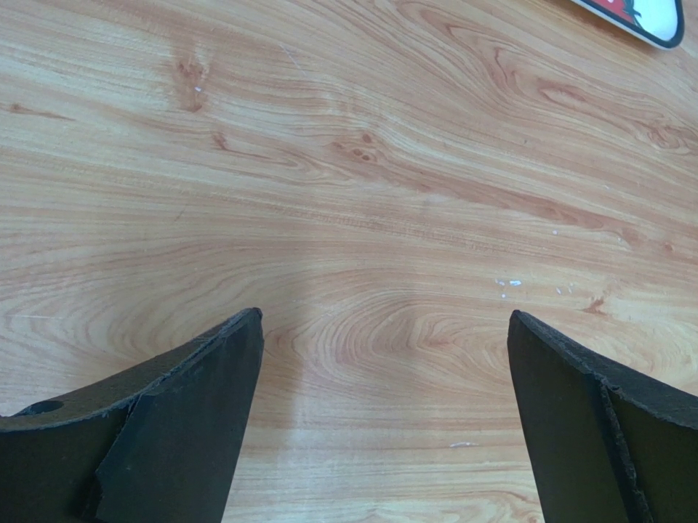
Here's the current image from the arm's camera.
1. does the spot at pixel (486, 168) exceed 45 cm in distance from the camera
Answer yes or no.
no
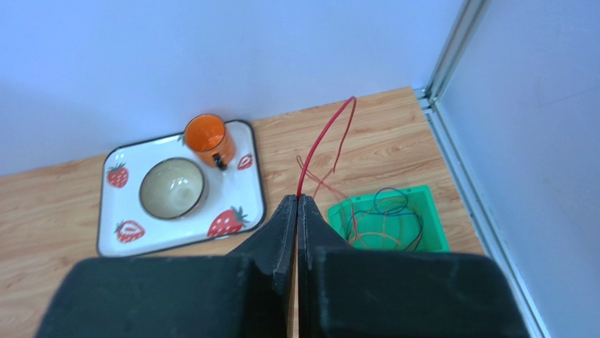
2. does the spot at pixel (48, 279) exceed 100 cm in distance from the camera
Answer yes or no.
no
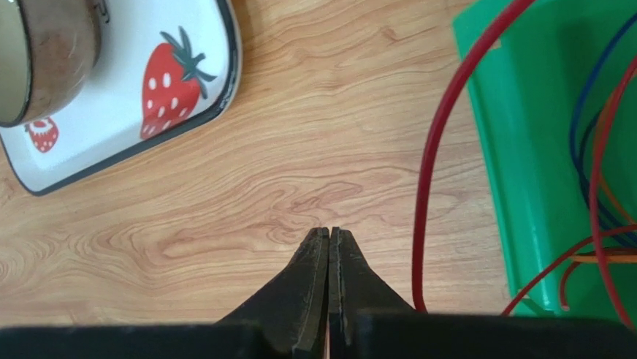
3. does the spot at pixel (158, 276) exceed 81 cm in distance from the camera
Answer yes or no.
no
